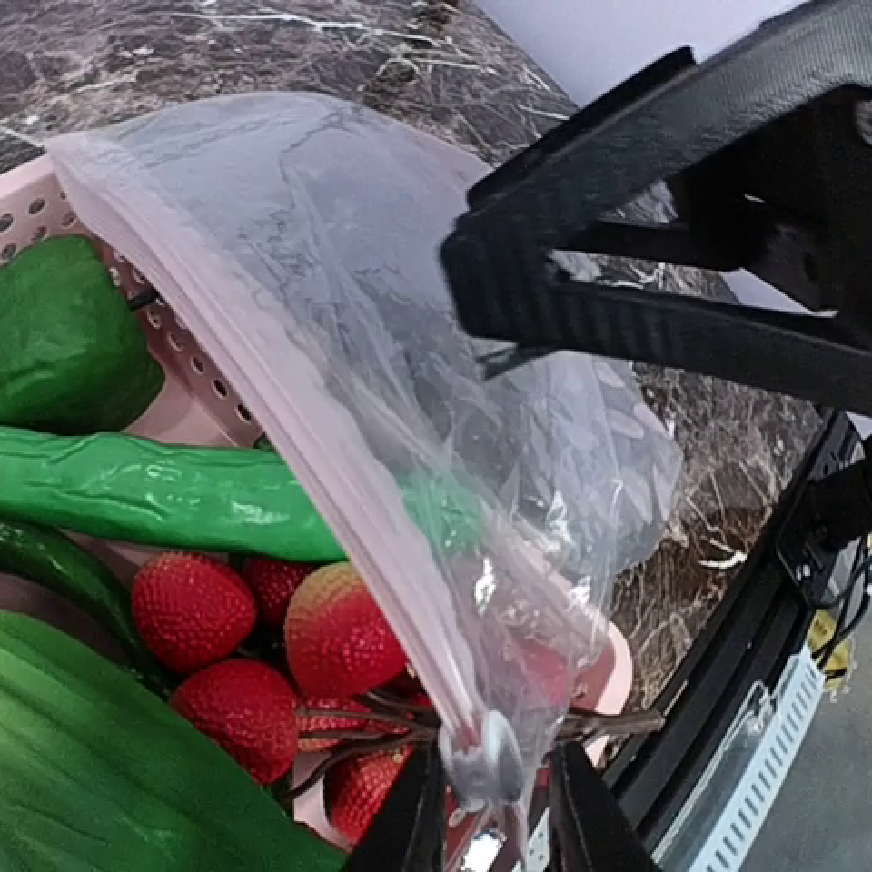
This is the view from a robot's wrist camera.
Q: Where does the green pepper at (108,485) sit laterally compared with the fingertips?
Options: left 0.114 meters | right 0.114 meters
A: left 0.114 meters
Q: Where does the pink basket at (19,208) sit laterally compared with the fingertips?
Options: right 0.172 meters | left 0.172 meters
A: left 0.172 meters
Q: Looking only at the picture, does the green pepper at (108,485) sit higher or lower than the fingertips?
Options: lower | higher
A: higher
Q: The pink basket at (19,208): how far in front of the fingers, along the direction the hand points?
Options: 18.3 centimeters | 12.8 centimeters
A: 12.8 centimeters
